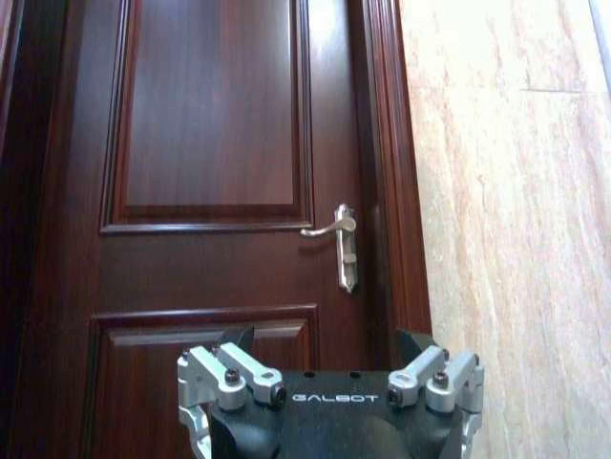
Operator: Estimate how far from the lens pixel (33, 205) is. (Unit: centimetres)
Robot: 60.7 centimetres
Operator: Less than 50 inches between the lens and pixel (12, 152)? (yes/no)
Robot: Yes
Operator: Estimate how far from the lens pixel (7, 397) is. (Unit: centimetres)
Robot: 53.2 centimetres
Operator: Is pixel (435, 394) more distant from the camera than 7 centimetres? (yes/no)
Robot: Yes
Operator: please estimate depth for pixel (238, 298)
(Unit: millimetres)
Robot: 625 millimetres
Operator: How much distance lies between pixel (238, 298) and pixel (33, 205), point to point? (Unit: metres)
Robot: 0.423 metres
